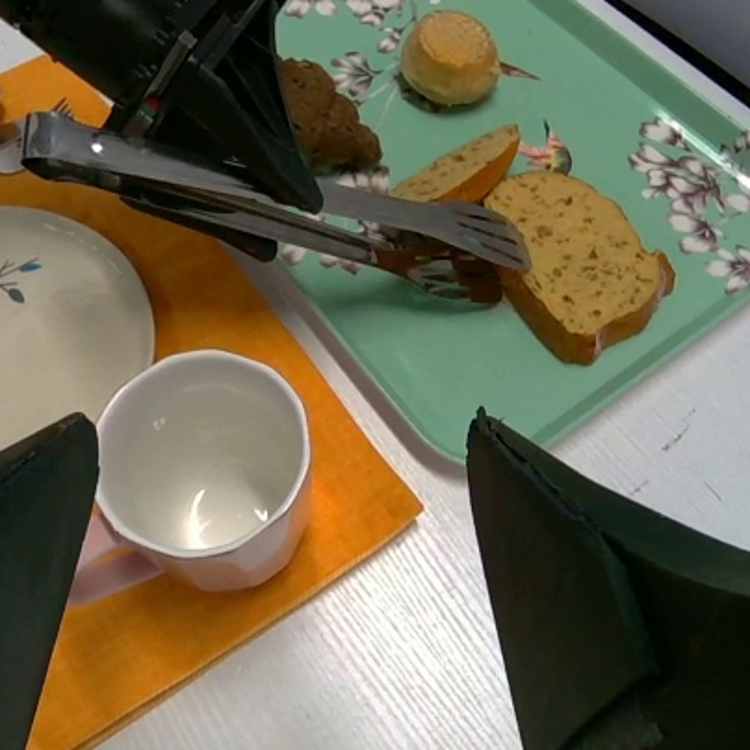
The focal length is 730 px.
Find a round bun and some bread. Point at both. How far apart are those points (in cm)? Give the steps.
Round bun: pixel (450, 52), depth ≈ 47.7 cm
Bread: pixel (594, 286), depth ≈ 40.8 cm
Gap in the image plane ≈ 17.4 cm
Depth gap = 47.7 - 40.8 = 6.9 cm
Distance = √(gap in the image plane² + depth gap²) = √(17.4² + 6.9²) = 18.7 cm
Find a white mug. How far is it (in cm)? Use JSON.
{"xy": [203, 439], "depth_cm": 33.9}
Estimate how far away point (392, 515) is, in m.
0.366
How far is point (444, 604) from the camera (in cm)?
35.3
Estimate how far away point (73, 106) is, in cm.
51.2
